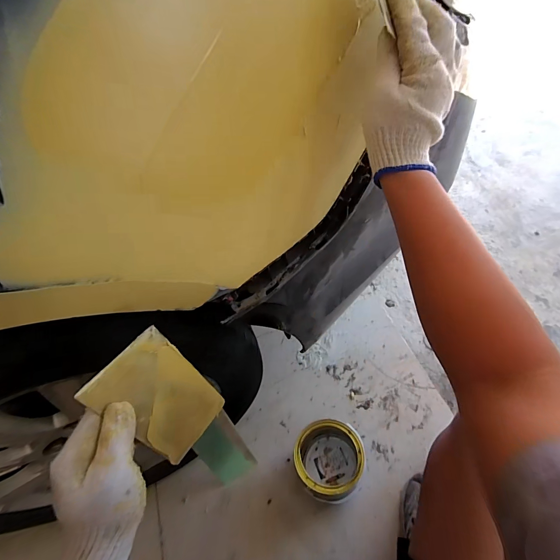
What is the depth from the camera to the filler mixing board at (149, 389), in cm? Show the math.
Opposite edges: (112, 361), (197, 440)
Real size across the view ≈ 12.4 cm
Apparent size = sqrt((197 - 112)^2 + (440 - 361)^2) = 116 px
Focal length ≈ 330 px
Depth = focal length * real size / apparent size = 330 * 12.4 / 116 = 35.3 cm
